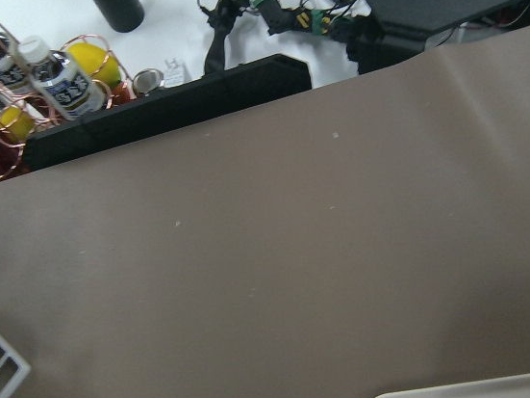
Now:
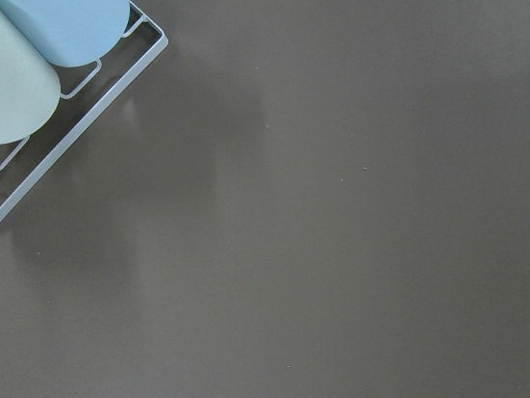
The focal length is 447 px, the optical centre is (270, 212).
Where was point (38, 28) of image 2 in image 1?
out of view
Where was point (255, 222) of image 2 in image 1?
out of view
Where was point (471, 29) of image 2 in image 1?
[262, 328]
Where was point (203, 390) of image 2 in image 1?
out of view
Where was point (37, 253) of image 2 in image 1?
out of view
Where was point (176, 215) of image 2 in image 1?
out of view
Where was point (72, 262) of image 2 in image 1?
out of view
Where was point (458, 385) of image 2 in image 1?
out of view
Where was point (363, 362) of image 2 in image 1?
out of view
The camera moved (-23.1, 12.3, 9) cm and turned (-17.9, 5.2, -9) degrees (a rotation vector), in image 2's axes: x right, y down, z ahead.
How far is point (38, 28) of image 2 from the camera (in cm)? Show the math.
In image 1: out of view, so can't triangulate
Depth ≈ 27.7 cm
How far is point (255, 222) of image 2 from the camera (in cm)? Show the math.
In image 1: out of view, so can't triangulate
Depth ≈ 37.5 cm
